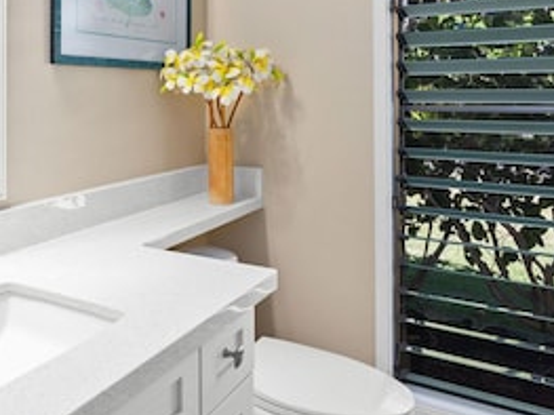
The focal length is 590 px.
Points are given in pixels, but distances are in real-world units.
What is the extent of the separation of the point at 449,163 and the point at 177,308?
124 centimetres

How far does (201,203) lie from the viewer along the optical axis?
2002 mm

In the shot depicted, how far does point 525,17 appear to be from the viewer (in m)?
1.87

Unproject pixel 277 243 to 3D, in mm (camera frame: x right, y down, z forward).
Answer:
(-21, 116, 2179)

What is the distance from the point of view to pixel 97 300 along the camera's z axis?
103 centimetres

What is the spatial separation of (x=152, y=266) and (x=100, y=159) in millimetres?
529

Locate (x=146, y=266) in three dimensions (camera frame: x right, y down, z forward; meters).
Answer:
(-0.28, 0.12, 1.24)

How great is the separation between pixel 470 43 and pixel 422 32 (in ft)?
0.47

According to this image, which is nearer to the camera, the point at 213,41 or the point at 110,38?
the point at 110,38

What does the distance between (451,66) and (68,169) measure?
46.6 inches

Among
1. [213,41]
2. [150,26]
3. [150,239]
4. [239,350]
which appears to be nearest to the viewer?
[239,350]

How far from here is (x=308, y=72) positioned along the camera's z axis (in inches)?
80.2

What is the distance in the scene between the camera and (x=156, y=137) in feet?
6.32

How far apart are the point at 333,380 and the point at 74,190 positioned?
85 centimetres

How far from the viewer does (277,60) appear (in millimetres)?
2073

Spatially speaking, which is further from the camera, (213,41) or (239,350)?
(213,41)

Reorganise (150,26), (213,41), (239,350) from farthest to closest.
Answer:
(213,41) > (150,26) > (239,350)

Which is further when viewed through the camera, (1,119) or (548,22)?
(548,22)

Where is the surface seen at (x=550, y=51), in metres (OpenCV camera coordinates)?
(0.73, -0.45, 1.85)

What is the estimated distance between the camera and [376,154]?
2.00 metres

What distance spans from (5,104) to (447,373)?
156 cm

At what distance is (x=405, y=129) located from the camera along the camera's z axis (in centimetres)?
201

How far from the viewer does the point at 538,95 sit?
6.09 feet
